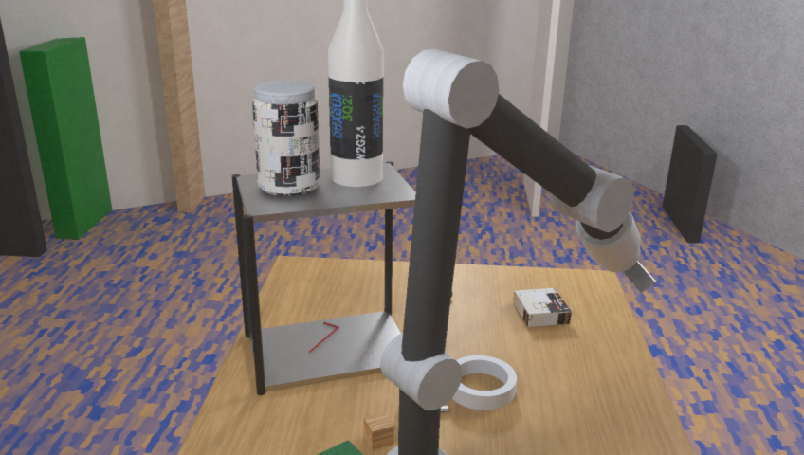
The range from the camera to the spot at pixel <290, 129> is 95cm.
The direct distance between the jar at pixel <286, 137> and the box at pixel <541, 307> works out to 54cm.
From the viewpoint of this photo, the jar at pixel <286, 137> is 96cm away.
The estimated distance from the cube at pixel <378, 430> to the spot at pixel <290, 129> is 41cm.
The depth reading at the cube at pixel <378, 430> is 93cm.
